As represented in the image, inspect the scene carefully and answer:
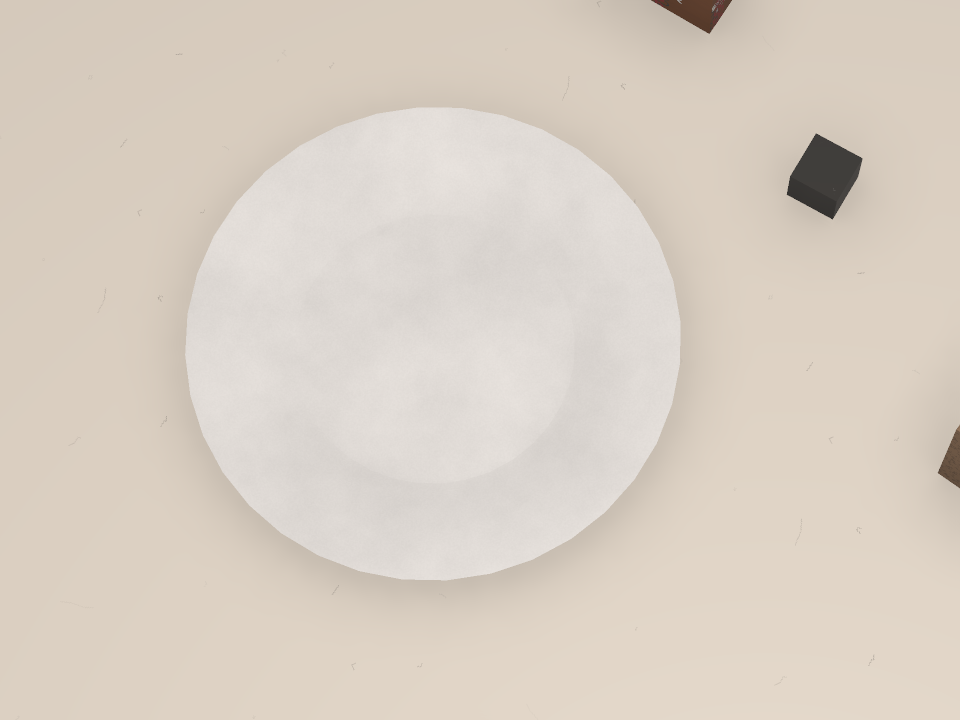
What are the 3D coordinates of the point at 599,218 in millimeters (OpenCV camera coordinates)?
(54, -64, 1406)

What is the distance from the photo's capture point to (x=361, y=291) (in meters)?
1.410

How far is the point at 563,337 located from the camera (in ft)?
4.596

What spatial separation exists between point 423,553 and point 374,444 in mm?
59

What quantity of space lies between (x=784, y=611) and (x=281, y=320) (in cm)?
26.2

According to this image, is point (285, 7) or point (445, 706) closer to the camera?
point (445, 706)

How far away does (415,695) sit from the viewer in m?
1.359

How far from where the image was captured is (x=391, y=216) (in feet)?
4.658

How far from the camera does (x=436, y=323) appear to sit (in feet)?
4.609

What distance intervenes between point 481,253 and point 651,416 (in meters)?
0.112

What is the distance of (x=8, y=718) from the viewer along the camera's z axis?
1362 millimetres

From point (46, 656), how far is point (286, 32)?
1.030 feet

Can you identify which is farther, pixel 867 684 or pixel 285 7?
pixel 285 7

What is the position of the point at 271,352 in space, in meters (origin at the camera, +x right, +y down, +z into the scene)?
(-0.094, -0.003, 1.400)

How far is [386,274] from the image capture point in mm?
1412

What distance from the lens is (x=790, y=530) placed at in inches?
54.16
